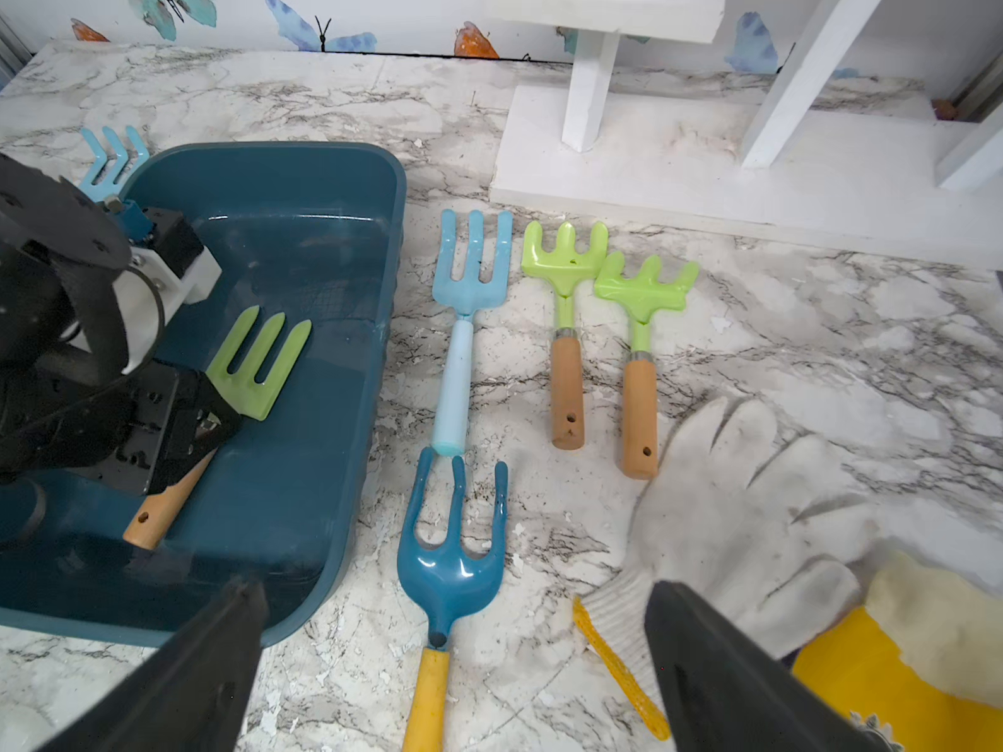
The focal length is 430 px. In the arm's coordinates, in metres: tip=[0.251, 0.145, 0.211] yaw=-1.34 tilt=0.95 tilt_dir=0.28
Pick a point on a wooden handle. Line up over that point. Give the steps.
Wooden handle: pixel (163, 514)
Spot straight below the gripper: (465, 612)
Error right in the picture ~ -0.206 m
Error up in the picture ~ 0.055 m
Picture right, in the arm's axes = (cos(yaw), sin(yaw)) = (cos(-1.34), sin(-1.34)) = (0.229, -0.973)
Picture up, in the arm's axes = (-sin(yaw), cos(yaw)) = (0.973, 0.229)
Move = error right * picture right + error up * picture up = -0.206 * (0.229, -0.973) + 0.055 * (0.973, 0.229) = (0.006, 0.213) m
Target = tip + move = (0.251, 0.145) + (0.006, 0.213) = (0.257, 0.358) m
Length of the move = sqrt(0.006**2 + 0.213**2) = 0.213 m
Lined up before the move (within 0.02 m)? 0.213 >= 0.02, so no
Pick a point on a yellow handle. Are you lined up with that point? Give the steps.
Yellow handle: pixel (428, 702)
Spot straight below the gripper: (465, 612)
Error right in the picture ~ -0.021 m
Error up in the picture ~ -0.042 m
Picture right, in the arm's axes = (cos(yaw), sin(yaw)) = (cos(-1.34), sin(-1.34)) = (0.229, -0.973)
Picture up, in the arm's axes = (-sin(yaw), cos(yaw)) = (0.973, 0.229)
Move = error right * picture right + error up * picture up = -0.021 * (0.229, -0.973) + (-0.042) * (0.973, 0.229) = (-0.046, 0.011) m
Target = tip + move = (0.251, 0.145) + (-0.046, 0.011) = (0.205, 0.156) m
Length of the move = sqrt((-0.046)**2 + 0.011**2) = 0.047 m
Lined up (within 0.02 m)? 0.047 >= 0.02, so no
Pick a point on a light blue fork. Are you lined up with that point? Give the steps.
Light blue fork: pixel (472, 270)
Spot straight below the gripper: (465, 612)
Error right in the picture ~ 0.011 m
Error up in the picture ~ 0.252 m
Picture right, in the arm's axes = (cos(yaw), sin(yaw)) = (cos(-1.34), sin(-1.34)) = (0.229, -0.973)
Picture up, in the arm's axes = (-sin(yaw), cos(yaw)) = (0.973, 0.229)
Move = error right * picture right + error up * picture up = 0.011 * (0.229, -0.973) + 0.252 * (0.973, 0.229) = (0.248, 0.047) m
Target = tip + move = (0.251, 0.145) + (0.248, 0.047) = (0.499, 0.192) m
Length of the move = sqrt(0.248**2 + 0.047**2) = 0.252 m
Lined up (within 0.02 m)? 0.252 >= 0.02, so no
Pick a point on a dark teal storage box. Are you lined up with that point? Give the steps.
Dark teal storage box: pixel (295, 454)
Spot straight below the gripper: (465, 612)
Error right in the picture ~ -0.126 m
Error up in the picture ~ 0.097 m
Picture right, in the arm's axes = (cos(yaw), sin(yaw)) = (cos(-1.34), sin(-1.34)) = (0.229, -0.973)
Picture up, in the arm's axes = (-sin(yaw), cos(yaw)) = (0.973, 0.229)
Move = error right * picture right + error up * picture up = -0.126 * (0.229, -0.973) + 0.097 * (0.973, 0.229) = (0.066, 0.145) m
Target = tip + move = (0.251, 0.145) + (0.066, 0.145) = (0.317, 0.290) m
Length of the move = sqrt(0.066**2 + 0.145**2) = 0.159 m
Lined up (within 0.02 m)? 0.159 >= 0.02, so no
